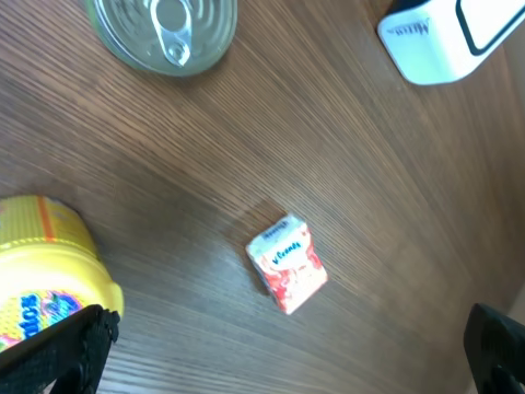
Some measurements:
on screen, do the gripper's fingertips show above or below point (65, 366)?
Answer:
Above.
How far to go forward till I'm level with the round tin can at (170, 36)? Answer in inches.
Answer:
5.4in.
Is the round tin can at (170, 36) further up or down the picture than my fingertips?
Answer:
Up.
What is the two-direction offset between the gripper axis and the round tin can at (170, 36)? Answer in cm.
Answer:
Left by 6.3cm, then up by 6.7cm.
